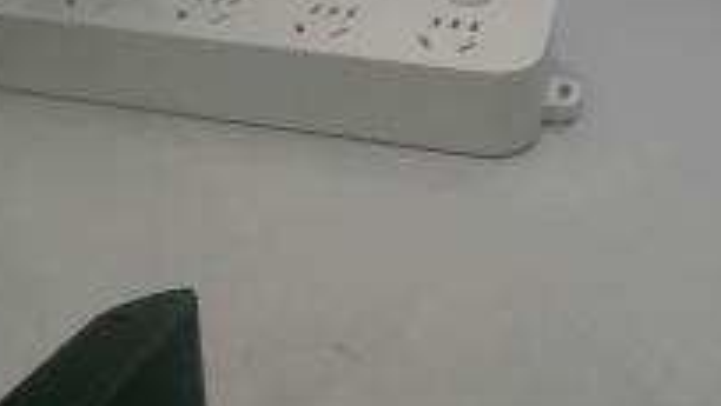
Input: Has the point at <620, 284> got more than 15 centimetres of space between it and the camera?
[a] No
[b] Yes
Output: [b]
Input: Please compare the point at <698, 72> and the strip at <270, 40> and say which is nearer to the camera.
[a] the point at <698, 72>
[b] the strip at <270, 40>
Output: [b]
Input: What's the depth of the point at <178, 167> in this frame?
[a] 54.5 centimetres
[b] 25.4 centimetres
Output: [b]
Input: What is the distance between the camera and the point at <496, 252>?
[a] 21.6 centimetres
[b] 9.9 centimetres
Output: [a]
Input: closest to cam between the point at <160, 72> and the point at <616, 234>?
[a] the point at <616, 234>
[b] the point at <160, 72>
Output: [a]
